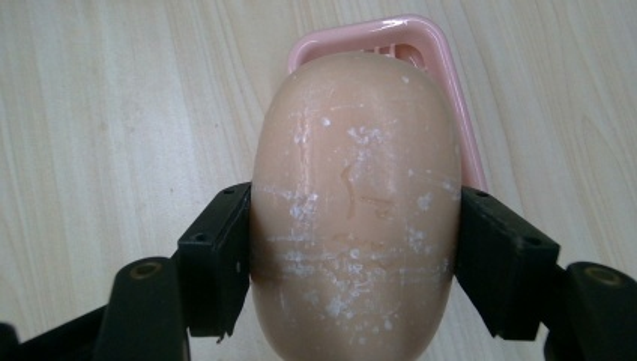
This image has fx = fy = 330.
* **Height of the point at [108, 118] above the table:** 0.000 m
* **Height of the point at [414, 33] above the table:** 0.034 m
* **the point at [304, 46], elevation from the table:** 0.035 m
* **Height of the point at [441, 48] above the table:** 0.035 m
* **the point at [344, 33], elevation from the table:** 0.035 m
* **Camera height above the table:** 0.189 m
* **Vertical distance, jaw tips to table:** 0.077 m
